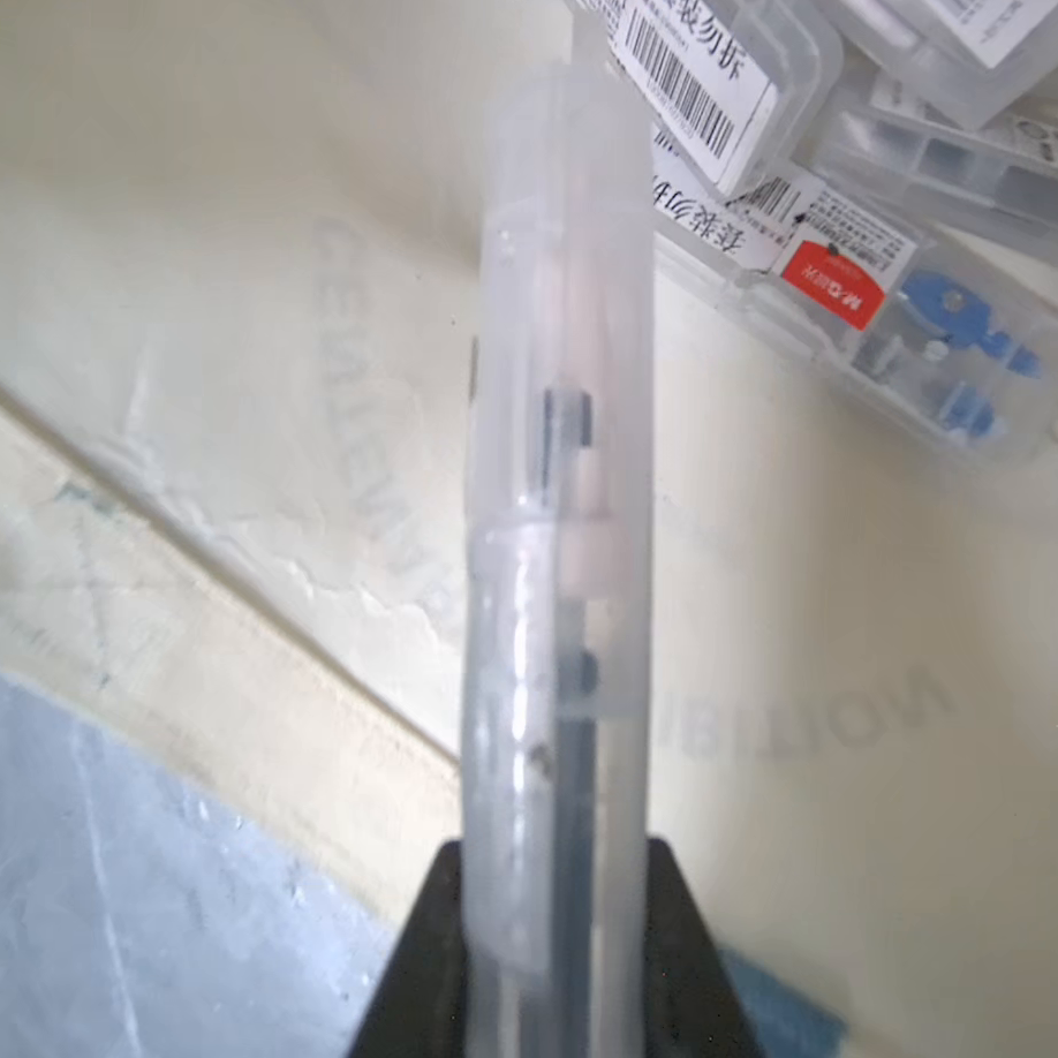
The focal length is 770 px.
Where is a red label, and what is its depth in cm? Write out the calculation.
Location: (838, 285)
Opposite edges: (794, 255), (877, 310)
Apparent span = √((877 − 794)² + (310 − 255)²) = 100 px
True span ≈ 2.2 cm
Depth = focal length × true span / apparent span = 770 × 2.2 / 100 = 16.9 cm
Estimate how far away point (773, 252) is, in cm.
18.0
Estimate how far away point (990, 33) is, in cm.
15.0
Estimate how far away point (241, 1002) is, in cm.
21.1
